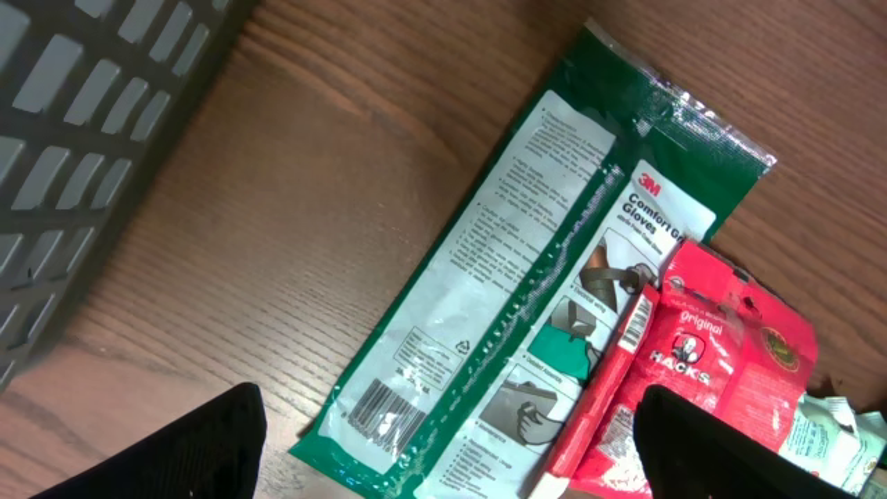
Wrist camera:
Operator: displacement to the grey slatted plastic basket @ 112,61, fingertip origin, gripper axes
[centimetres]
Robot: left by 12.1 / up by 6.2 / forward by 10.4
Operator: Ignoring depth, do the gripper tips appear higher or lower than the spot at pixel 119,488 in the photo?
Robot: higher
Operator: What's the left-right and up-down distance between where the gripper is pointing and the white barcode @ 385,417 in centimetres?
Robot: left by 3.4 / down by 12.8
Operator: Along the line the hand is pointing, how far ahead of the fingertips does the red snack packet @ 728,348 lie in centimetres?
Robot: 12.8
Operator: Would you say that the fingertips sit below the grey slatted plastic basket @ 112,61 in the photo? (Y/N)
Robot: Y
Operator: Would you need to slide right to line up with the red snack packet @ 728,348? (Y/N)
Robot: Y
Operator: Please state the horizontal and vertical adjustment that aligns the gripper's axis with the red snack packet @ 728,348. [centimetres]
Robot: right by 15.7 / down by 8.6
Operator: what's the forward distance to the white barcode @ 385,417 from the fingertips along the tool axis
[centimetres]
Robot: 11.9
